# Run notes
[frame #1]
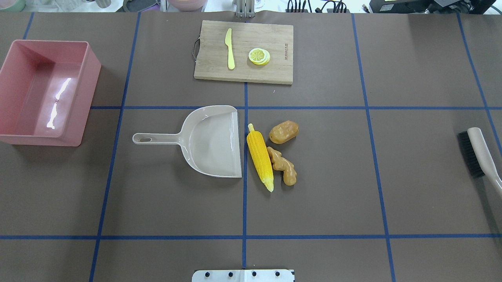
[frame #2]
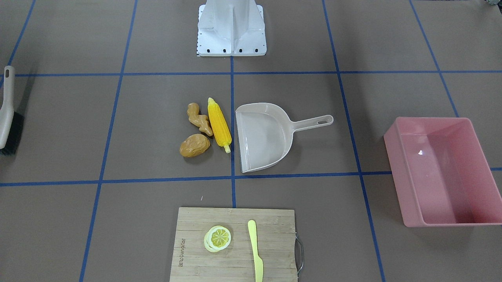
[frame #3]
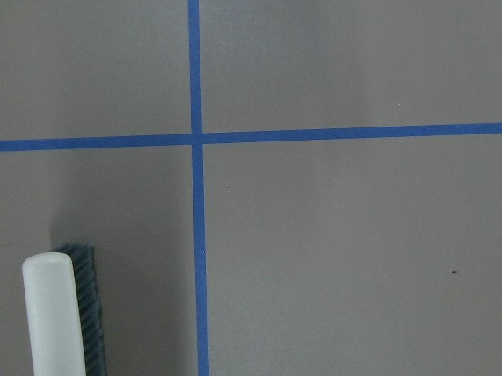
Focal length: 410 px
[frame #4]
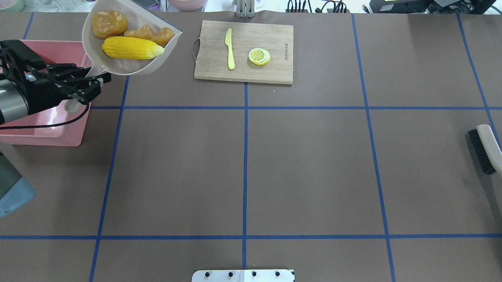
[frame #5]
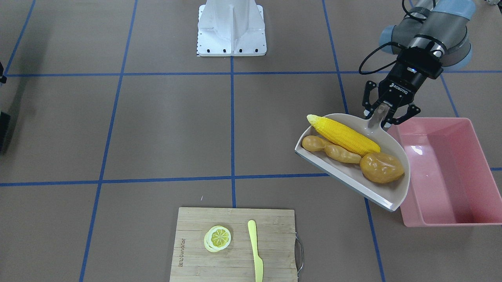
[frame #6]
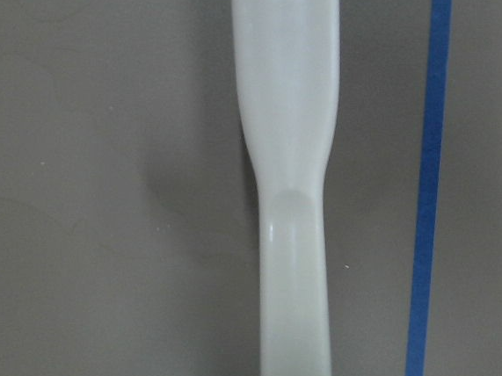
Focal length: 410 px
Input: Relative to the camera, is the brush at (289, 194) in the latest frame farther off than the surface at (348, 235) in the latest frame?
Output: No
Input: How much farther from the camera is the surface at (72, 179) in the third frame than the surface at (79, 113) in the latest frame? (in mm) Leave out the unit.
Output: 149
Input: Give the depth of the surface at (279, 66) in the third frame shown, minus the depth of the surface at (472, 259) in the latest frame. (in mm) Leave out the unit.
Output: 149
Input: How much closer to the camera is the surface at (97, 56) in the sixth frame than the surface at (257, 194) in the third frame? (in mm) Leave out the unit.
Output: 155
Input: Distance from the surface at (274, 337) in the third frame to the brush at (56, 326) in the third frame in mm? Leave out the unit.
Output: 178
